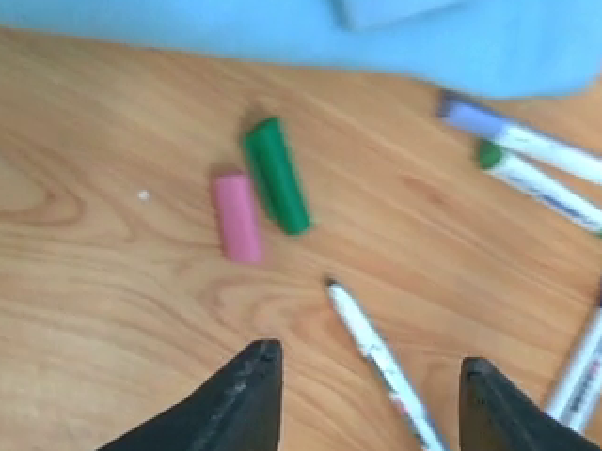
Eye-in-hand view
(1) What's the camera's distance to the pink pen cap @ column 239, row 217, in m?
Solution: around 0.26 metres
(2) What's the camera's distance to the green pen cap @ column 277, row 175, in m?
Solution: around 0.26 metres
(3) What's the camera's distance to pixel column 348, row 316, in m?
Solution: around 0.28 metres
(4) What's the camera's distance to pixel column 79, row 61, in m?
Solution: around 0.23 metres
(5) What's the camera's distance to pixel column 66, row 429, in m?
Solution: around 0.24 metres
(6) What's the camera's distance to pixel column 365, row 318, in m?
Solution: around 0.29 metres
